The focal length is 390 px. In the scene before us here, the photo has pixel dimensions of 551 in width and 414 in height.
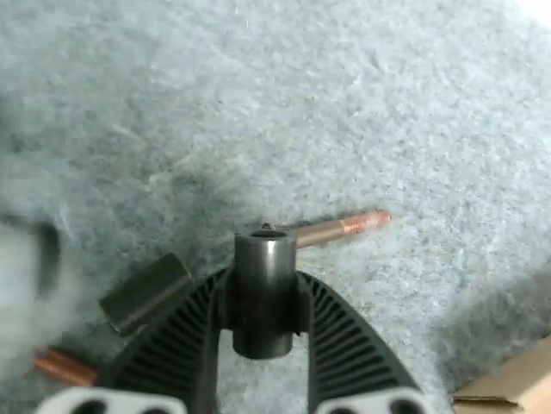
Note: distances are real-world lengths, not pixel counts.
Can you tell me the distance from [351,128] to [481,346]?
0.436 ft

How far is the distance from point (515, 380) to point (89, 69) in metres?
0.24

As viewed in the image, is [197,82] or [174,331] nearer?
[174,331]

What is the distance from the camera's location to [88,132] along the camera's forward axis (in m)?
0.19

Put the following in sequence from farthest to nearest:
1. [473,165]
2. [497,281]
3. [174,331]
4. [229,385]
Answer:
1. [473,165]
2. [497,281]
3. [229,385]
4. [174,331]

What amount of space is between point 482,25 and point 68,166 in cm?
30.8

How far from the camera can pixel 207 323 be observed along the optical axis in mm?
98

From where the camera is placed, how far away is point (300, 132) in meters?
0.22

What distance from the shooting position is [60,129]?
182 mm

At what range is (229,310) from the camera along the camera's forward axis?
11.3 cm

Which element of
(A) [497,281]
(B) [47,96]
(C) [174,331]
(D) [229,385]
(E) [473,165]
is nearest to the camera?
(C) [174,331]

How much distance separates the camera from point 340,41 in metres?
0.26

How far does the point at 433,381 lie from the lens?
177mm

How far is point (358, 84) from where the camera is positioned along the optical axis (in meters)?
0.24

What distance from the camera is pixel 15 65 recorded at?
0.622 feet

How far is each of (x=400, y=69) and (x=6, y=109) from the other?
0.23 m

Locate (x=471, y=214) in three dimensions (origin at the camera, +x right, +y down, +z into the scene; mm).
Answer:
(106, 4, 224)

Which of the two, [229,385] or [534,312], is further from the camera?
[534,312]

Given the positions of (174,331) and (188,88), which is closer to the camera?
(174,331)

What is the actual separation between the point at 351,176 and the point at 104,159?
4.92 inches

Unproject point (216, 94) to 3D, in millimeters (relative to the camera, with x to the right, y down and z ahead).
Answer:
(-38, -62, 213)

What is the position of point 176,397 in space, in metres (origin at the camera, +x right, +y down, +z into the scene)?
(-0.021, 0.037, 0.076)

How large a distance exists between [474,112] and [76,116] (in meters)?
0.24
